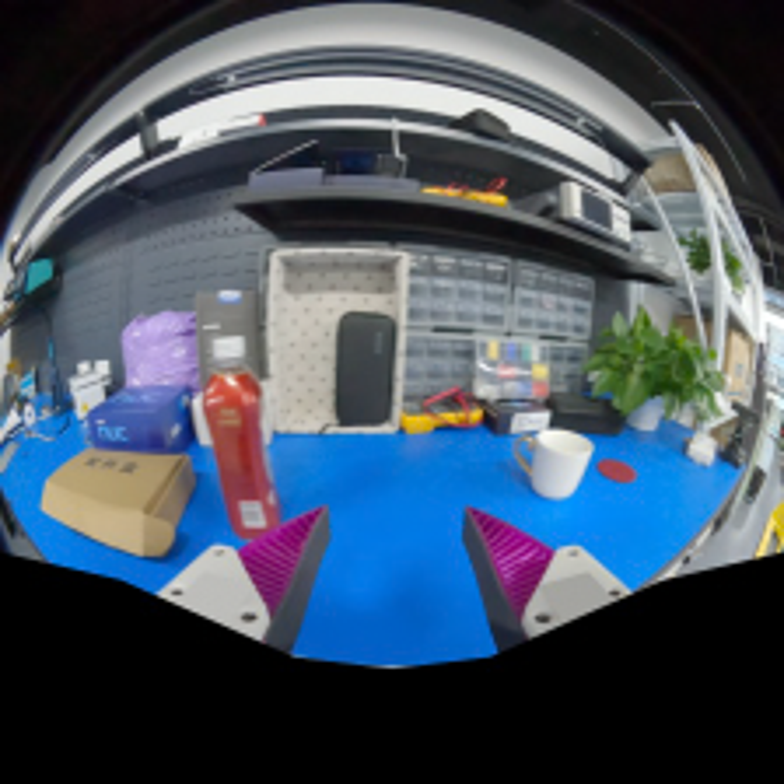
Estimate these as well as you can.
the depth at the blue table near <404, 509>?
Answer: 378mm
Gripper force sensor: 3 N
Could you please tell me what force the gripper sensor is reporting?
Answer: 3 N
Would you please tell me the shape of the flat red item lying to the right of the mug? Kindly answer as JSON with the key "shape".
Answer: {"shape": "round"}
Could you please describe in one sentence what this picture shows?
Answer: A wide-angle view from a gripper shows a blue work surface with a bottle of red liquid, a white mug, several boxes and a potted plant, with shelves and storage drawers behind.
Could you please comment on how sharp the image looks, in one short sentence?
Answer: The image is rather soft and slightly blurry.
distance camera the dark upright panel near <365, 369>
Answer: 569mm
